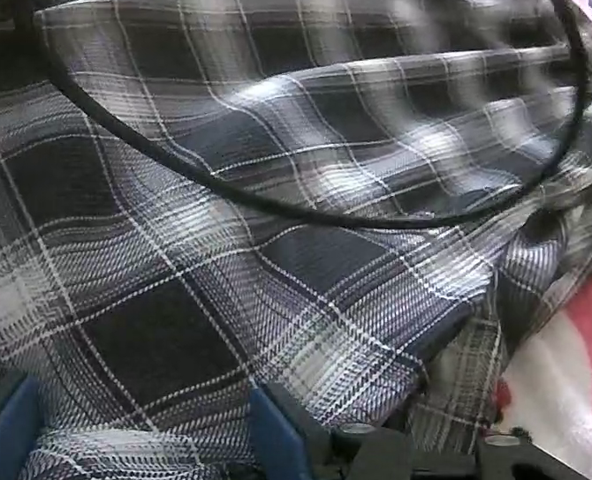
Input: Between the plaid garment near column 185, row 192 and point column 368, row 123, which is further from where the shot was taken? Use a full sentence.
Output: Between point column 368, row 123 and the plaid garment near column 185, row 192, the greater distance from the camera belongs to point column 368, row 123.
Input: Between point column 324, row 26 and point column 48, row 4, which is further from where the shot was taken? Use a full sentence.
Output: Between point column 48, row 4 and point column 324, row 26, the greater distance from the camera belongs to point column 324, row 26.
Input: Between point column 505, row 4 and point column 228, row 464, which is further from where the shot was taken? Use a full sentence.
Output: Between point column 228, row 464 and point column 505, row 4, the greater distance from the camera belongs to point column 505, row 4.
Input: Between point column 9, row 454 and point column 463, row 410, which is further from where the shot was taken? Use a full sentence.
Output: Between point column 463, row 410 and point column 9, row 454, the greater distance from the camera belongs to point column 463, row 410.
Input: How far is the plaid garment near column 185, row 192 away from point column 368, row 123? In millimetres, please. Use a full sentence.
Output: The direct distance between the plaid garment near column 185, row 192 and point column 368, row 123 works out to 105 mm.
